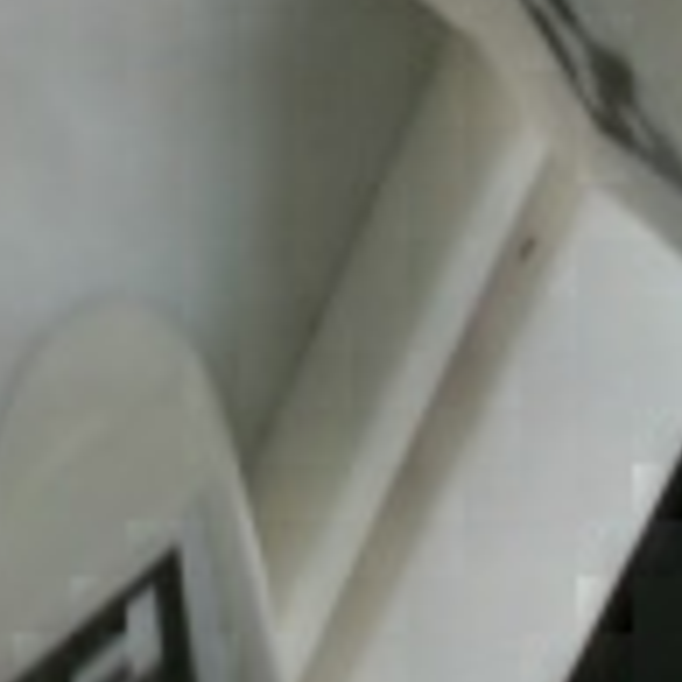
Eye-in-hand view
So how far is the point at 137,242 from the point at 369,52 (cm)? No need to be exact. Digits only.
3
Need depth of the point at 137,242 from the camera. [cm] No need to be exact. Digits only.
14
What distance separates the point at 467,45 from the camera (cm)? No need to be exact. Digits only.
14
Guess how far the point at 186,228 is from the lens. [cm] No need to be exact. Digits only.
14
